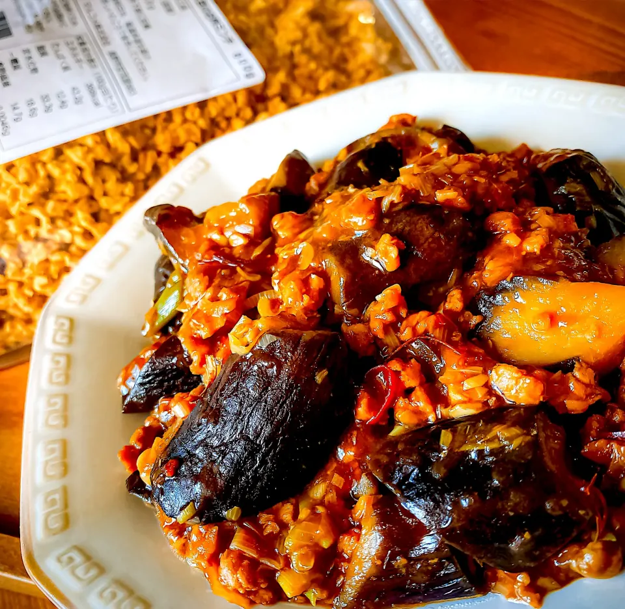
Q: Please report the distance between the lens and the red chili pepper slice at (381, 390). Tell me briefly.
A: The camera is 0.235 m from the red chili pepper slice at (381, 390).
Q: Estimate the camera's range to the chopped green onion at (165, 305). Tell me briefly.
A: Around 0.289 m.
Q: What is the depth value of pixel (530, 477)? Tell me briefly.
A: It's about 0.207 m away.
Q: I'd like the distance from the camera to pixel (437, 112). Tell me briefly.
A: It's 0.331 m away.
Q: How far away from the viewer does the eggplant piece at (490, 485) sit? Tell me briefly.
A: The depth is 0.209 m.
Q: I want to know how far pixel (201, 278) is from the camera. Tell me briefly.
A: 0.268 m or so.
